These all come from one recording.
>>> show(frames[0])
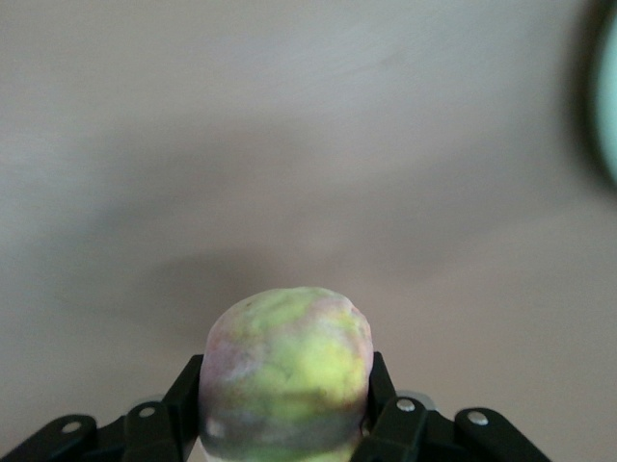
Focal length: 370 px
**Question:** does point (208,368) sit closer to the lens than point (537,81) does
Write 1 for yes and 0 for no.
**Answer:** 1

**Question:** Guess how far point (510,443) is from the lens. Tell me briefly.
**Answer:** Somewhere near 3.7 inches.

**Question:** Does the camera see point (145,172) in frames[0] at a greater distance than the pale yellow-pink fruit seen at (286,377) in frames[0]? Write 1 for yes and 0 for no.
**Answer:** 1

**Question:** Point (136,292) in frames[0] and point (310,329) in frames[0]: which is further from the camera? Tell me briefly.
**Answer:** Looks like point (136,292) in frames[0].

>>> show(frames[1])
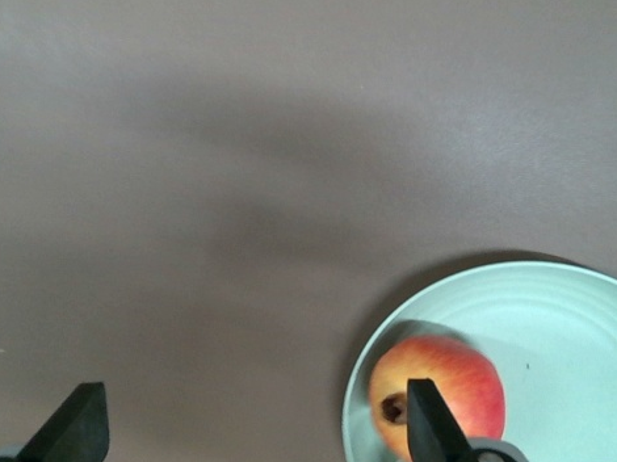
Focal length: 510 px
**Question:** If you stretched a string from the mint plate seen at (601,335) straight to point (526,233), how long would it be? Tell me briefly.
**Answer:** Estimated: 3.1 inches.

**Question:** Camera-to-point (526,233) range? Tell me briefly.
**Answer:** About 12.9 inches from the camera.

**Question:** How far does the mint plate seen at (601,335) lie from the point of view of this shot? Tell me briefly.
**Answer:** Somewhere near 12.8 inches.

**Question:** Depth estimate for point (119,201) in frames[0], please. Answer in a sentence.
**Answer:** I'd say 9.6 inches.

